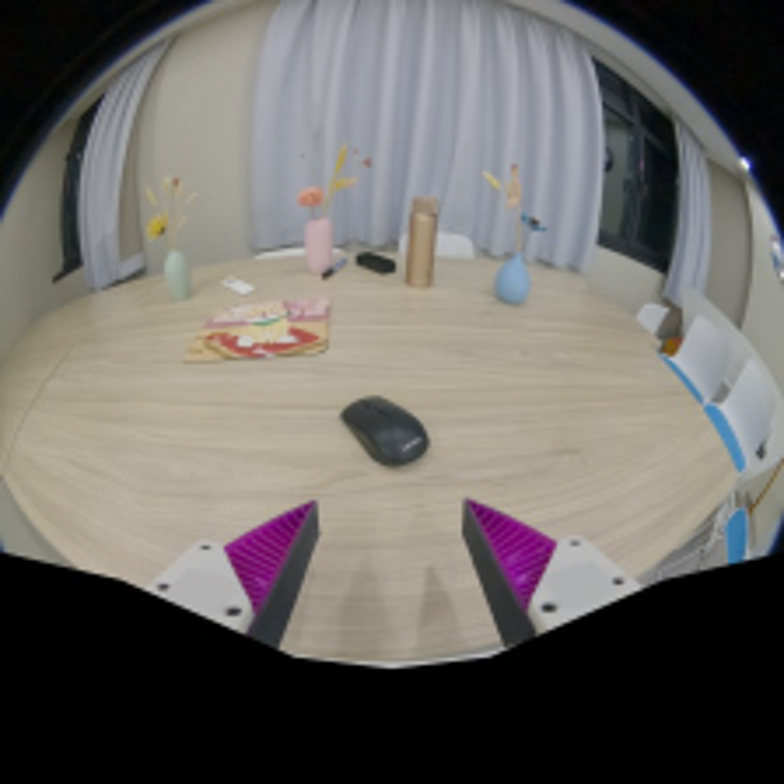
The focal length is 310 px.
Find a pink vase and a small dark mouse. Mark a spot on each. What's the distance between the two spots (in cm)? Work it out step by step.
Pink vase: at (320, 229), depth ≈ 65.7 cm
Small dark mouse: at (386, 432), depth ≈ 30.8 cm
Difference in the image plane ≈ 46.7 cm
Depth difference = 65.7 − 30.8 = 34.9 cm
Distance = √(difference in the image plane² + depth difference²) = √(46.7² + 34.9²) = 58.3 cm
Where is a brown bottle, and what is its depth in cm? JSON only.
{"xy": [421, 225], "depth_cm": 59.7}
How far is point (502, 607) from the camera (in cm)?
8.1
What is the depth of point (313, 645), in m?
0.164
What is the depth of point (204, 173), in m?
0.910
